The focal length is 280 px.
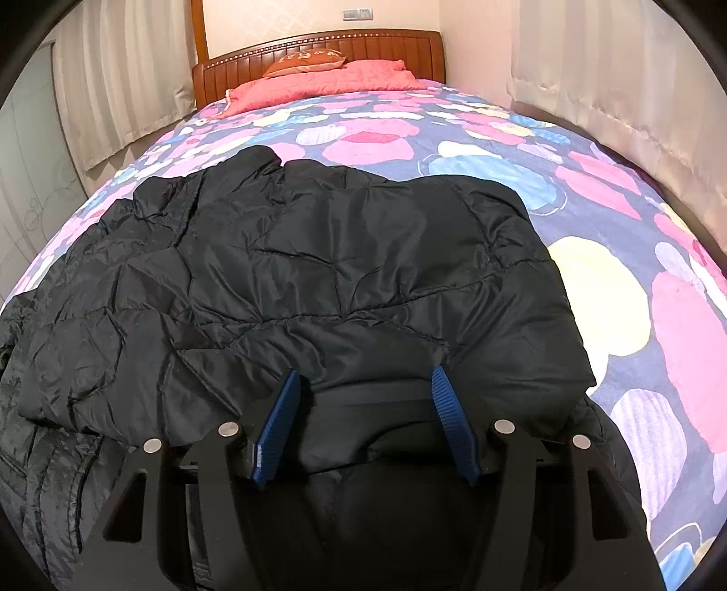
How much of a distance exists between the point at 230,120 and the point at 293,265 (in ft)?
3.411

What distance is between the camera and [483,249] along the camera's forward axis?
13.7 cm

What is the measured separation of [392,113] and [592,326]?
560 mm

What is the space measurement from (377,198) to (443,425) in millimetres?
128

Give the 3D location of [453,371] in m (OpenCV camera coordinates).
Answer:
(0.033, 0.025, 0.100)

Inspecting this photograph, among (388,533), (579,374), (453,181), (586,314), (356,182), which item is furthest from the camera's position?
(356,182)

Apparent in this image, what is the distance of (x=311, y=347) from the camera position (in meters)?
0.118

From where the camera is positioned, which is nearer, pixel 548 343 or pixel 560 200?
pixel 548 343

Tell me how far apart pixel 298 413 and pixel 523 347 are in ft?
0.311

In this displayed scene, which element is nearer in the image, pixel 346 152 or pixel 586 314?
pixel 586 314

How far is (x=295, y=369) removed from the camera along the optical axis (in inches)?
4.50

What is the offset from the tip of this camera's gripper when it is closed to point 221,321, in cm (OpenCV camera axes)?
(-7.9, -2.8, 0.6)

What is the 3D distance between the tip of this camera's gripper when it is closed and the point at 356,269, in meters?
0.055

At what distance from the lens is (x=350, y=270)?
0.139m

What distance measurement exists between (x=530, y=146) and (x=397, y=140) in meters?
0.235

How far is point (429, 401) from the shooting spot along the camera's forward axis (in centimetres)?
10.1

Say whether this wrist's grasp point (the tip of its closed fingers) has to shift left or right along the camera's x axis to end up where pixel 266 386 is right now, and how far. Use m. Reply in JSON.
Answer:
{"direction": "left", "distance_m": 0.044}

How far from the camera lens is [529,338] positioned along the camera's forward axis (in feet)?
0.339

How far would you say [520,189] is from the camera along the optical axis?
0.234m

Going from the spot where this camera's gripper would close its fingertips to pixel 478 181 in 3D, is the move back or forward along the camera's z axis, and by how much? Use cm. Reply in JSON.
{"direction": "forward", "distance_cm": 3.2}

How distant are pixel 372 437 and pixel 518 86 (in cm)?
93.3

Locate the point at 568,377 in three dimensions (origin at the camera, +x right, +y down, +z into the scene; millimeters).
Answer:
(82, 29, 89)

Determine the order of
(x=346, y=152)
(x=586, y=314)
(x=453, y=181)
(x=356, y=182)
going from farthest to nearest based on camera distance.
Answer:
(x=346, y=152)
(x=356, y=182)
(x=453, y=181)
(x=586, y=314)

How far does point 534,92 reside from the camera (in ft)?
1.630

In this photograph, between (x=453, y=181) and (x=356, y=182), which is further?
(x=356, y=182)

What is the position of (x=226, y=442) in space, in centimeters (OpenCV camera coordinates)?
(-3.8, 3.7, 6.2)

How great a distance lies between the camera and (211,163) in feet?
1.239
